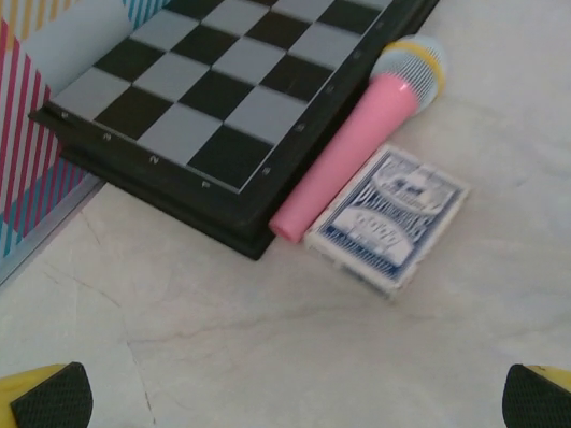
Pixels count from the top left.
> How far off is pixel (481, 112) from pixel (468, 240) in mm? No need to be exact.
117
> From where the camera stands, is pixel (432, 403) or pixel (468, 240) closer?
pixel (432, 403)
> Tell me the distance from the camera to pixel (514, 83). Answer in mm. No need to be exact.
338
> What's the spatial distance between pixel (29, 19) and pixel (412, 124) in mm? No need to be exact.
269
